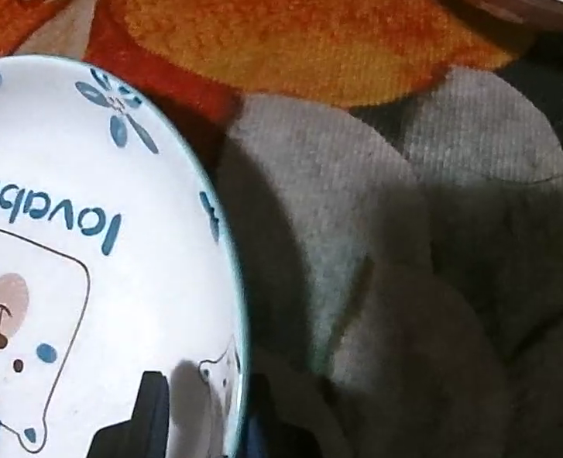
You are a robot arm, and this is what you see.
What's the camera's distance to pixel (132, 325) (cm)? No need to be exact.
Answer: About 13 centimeters.
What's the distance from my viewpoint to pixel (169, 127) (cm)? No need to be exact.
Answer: I'd say 12 centimeters.
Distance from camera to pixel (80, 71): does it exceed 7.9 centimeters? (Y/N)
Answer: Y
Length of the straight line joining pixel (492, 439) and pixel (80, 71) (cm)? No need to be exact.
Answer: Approximately 16 centimeters.
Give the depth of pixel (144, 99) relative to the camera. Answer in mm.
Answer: 120 millimeters, roughly.
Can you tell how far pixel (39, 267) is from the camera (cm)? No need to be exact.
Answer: Depth: 14 centimeters.
